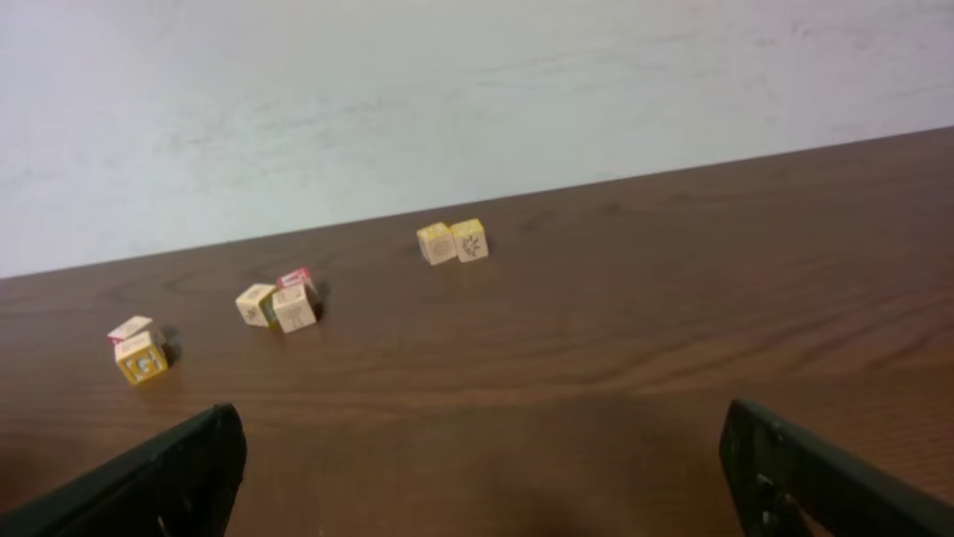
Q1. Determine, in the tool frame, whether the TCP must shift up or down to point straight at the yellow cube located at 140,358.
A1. down

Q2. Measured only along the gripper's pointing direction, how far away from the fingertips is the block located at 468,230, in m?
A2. roughly 0.388 meters

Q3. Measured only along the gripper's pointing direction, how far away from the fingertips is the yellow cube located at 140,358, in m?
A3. roughly 0.273 meters

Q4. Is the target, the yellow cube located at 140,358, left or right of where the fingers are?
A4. left

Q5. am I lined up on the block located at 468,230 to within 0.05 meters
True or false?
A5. false

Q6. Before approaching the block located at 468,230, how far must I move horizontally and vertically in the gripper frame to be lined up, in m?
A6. left: 0.007 meters, down: 0.099 meters

